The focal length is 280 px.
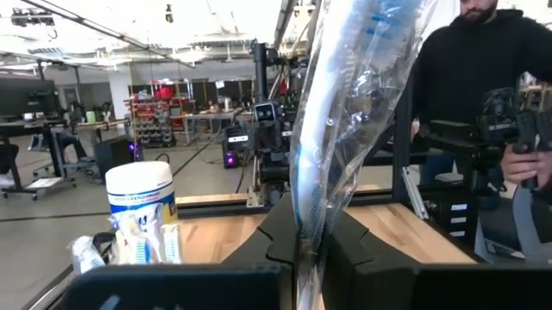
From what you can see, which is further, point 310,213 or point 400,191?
point 400,191

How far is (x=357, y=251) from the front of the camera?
2.49 inches

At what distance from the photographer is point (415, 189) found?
29.00 inches

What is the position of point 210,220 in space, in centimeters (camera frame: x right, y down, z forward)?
(-17.7, 16.5, 72.9)

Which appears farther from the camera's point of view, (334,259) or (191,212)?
(191,212)

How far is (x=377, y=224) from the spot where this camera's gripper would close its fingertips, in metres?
0.622

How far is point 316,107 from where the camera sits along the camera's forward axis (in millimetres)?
81

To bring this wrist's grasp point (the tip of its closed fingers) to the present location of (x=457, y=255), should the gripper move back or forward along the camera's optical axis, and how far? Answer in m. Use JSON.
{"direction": "forward", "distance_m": 0.426}

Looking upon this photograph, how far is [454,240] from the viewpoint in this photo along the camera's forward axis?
58.7 centimetres

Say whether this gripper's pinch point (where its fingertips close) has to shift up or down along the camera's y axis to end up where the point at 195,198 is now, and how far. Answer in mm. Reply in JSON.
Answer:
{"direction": "down", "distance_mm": 107}

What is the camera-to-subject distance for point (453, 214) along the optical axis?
31.59 inches

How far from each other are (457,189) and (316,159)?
886mm

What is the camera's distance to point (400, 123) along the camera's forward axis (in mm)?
754

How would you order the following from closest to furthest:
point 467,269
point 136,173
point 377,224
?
1. point 467,269
2. point 136,173
3. point 377,224

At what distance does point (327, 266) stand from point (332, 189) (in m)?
0.022

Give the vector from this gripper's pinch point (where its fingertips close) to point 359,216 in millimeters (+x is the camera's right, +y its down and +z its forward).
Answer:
(195, 131, 600)

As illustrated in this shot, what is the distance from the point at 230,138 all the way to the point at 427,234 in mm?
485

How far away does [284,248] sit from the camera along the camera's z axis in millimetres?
65

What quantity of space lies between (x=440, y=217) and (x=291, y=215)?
34.04 inches

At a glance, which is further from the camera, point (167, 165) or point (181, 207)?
point (181, 207)

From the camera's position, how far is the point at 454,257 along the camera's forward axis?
0.527 metres

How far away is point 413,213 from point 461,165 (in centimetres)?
26.5

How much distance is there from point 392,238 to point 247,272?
2.122ft

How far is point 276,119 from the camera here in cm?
61.5

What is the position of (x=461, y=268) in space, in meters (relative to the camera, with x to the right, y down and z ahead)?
(0.023, 0.014, 0.035)

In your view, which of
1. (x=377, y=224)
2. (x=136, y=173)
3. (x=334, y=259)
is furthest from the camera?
(x=377, y=224)

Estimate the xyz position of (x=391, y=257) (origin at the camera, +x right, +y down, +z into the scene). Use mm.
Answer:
(25, 22, 61)
